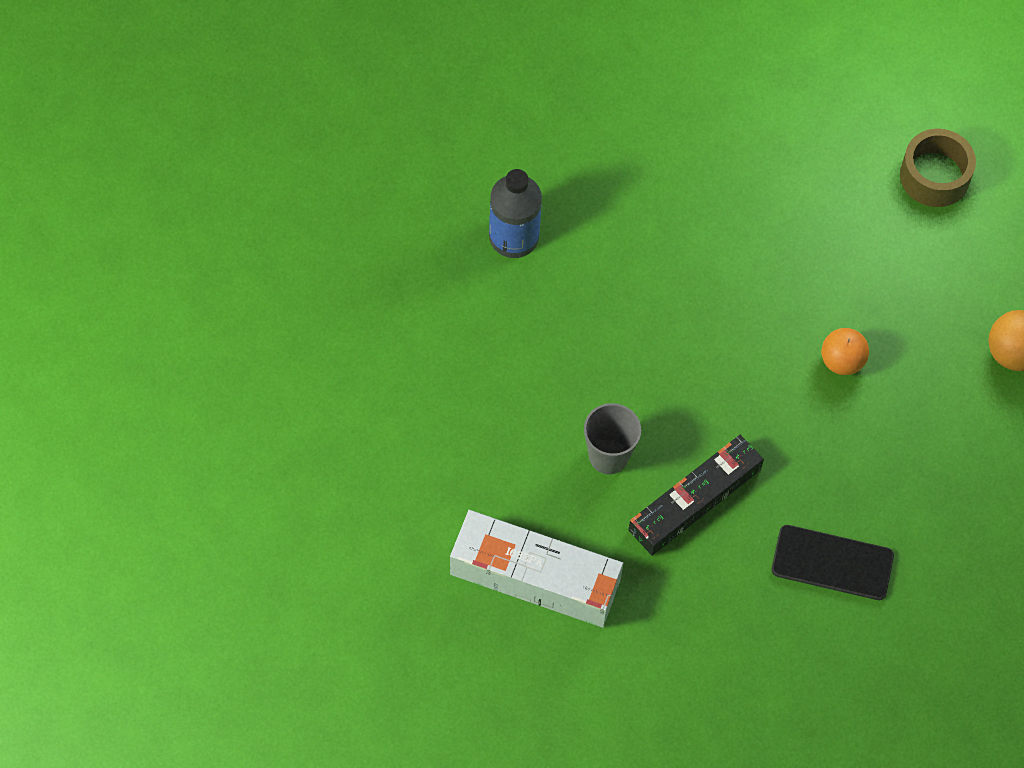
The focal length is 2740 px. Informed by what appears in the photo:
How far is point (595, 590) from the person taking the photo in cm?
347.8

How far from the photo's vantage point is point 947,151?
12.554 ft

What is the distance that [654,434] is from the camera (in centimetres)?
364.4

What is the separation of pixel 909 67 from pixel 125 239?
1134 mm

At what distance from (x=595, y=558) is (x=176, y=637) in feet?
1.79

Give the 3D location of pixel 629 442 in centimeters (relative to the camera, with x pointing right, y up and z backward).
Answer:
(15.5, -7.7, -360.5)

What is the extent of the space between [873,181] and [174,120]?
0.98 metres

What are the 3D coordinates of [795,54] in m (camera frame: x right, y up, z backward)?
(0.404, 0.470, -3.902)

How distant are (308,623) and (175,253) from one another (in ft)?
1.87

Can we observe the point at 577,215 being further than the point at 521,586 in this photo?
Yes

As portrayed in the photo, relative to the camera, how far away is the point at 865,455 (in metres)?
3.64

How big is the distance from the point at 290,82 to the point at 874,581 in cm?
108.3

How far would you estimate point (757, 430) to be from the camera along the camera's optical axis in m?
3.65

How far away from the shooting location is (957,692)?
3.50 m

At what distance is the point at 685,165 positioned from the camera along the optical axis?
3.82 metres

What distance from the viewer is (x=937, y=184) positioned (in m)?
3.76

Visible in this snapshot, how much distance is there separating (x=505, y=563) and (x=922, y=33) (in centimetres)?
103.7

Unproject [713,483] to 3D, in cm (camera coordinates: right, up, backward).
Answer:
(26.3, -13.0, -357.6)

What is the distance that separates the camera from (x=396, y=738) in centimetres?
345.7
